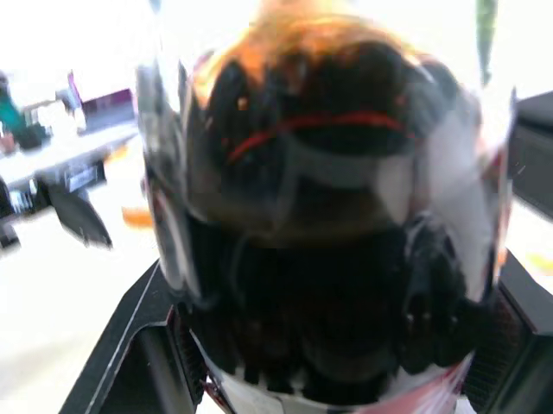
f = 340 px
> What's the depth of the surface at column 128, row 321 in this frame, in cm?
Looks like 6 cm.
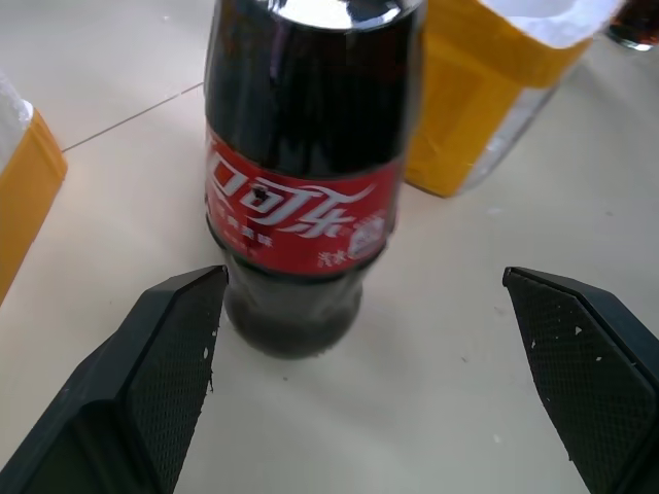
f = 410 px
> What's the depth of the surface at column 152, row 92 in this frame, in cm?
Looks like 22 cm.
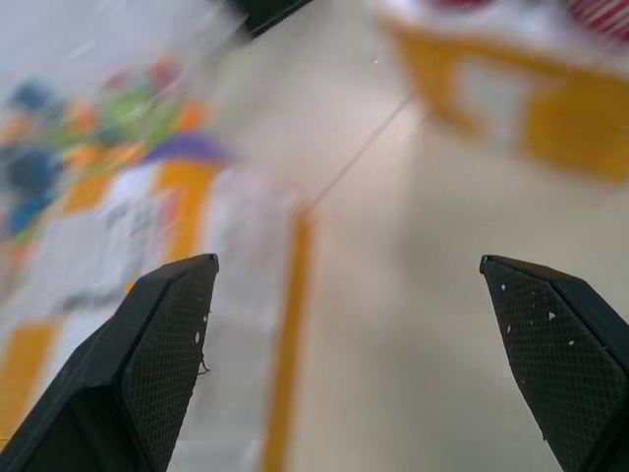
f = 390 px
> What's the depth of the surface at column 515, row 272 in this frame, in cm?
Looks like 9 cm.
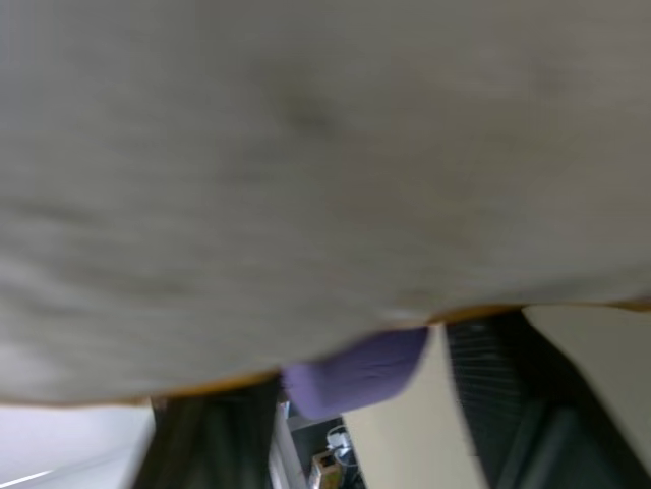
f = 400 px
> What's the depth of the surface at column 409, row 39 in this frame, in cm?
Looks like 4 cm.
